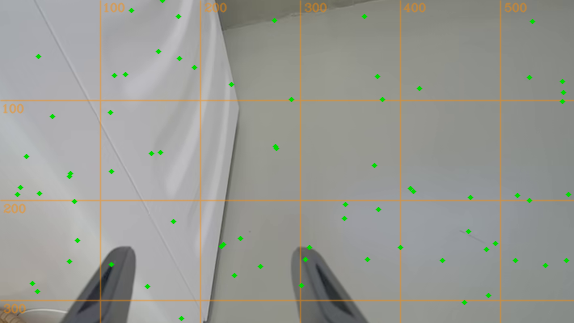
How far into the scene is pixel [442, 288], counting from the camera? 458 mm
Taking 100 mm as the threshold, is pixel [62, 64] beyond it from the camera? yes
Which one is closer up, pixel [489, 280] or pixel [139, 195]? pixel [139, 195]
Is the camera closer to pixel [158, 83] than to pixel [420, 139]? yes
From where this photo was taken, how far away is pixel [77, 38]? 221 mm
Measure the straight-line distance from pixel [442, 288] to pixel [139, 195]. 345 mm
